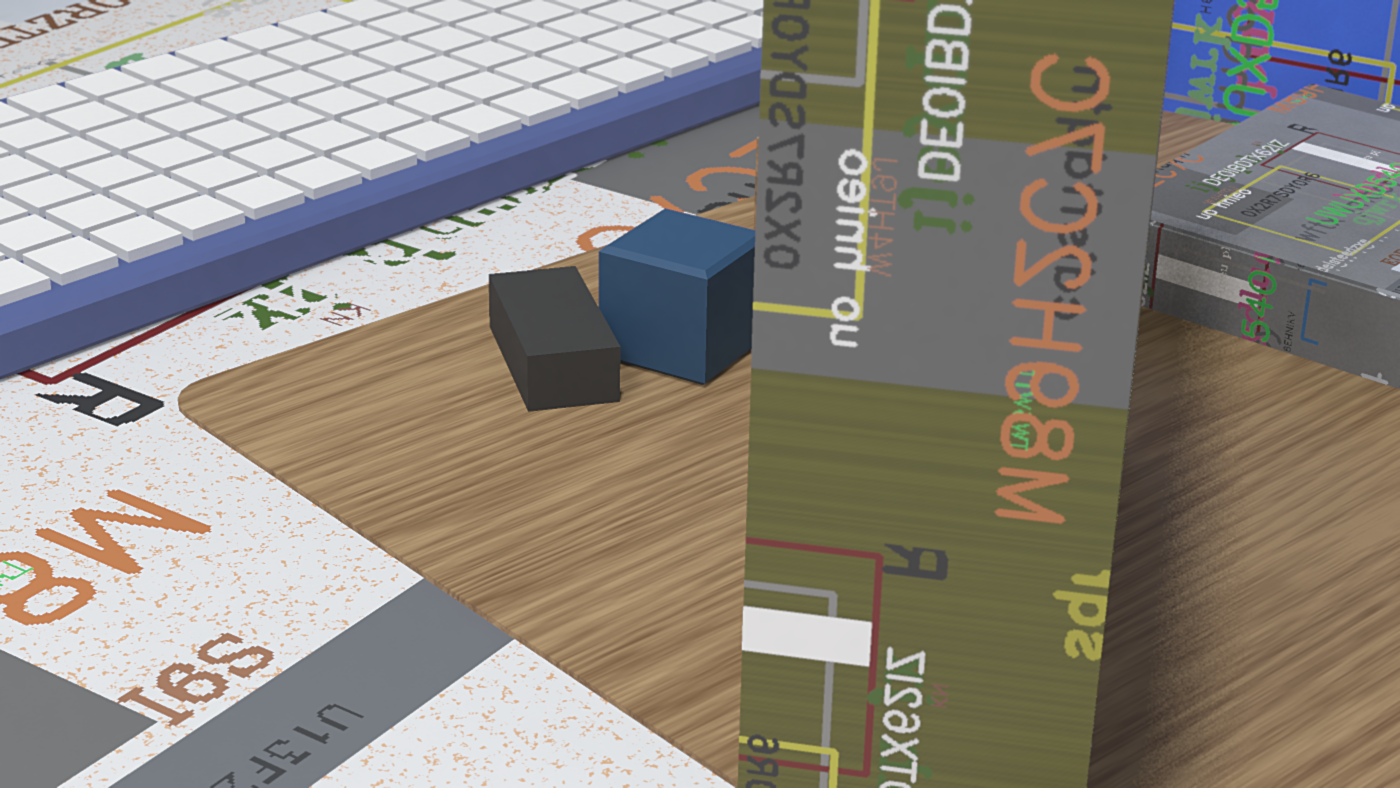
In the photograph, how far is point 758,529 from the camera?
386 mm

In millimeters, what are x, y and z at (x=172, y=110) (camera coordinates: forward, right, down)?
(684, -146, -78)

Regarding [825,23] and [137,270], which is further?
[137,270]

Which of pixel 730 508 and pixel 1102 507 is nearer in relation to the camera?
pixel 1102 507

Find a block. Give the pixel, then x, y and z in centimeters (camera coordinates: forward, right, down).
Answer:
(554, 338), at (56.3, -3.3, -1.3)

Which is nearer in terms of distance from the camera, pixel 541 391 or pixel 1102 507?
pixel 1102 507

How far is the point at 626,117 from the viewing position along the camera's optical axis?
0.701 metres

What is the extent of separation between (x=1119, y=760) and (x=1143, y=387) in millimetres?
152

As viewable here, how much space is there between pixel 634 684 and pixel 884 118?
151 mm

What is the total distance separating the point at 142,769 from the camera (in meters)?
0.439

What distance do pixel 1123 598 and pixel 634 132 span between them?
0.262 m

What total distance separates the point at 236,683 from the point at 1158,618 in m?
0.179

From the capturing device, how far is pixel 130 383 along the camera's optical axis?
573 mm

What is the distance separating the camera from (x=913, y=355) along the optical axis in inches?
14.46

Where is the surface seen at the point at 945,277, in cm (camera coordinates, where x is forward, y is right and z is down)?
(36.1, 3.6, -1.7)

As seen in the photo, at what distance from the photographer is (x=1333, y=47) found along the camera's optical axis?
2.329ft

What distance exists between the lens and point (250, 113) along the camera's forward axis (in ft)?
2.251

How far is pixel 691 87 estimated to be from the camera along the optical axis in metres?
0.719
